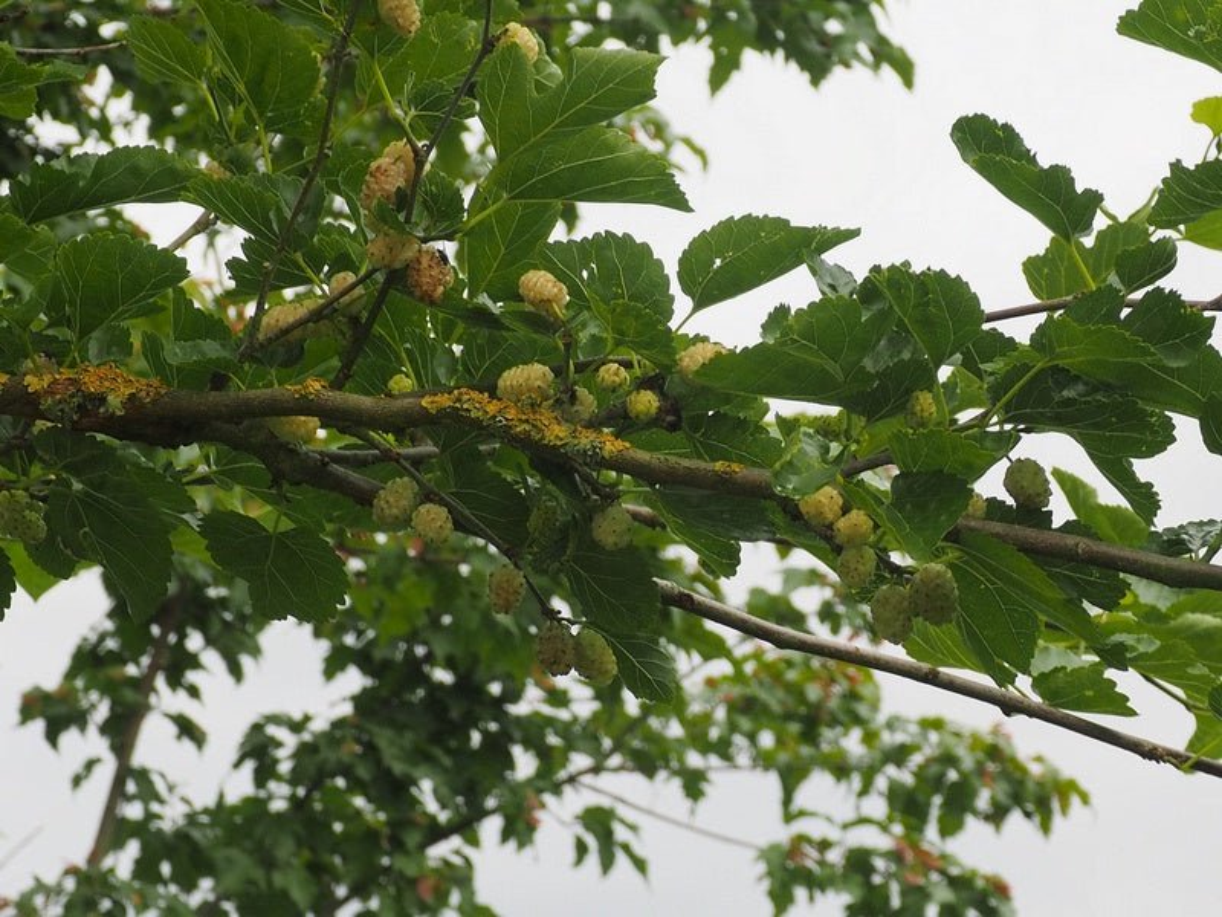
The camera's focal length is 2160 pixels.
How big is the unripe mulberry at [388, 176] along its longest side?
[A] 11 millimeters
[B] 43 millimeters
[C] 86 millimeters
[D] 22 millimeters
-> D
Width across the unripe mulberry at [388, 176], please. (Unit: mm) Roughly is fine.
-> 12 millimeters
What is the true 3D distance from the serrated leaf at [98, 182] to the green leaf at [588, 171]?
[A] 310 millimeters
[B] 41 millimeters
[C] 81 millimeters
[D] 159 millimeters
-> D
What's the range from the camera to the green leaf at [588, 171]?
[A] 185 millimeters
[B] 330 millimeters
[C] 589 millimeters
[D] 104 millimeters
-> C
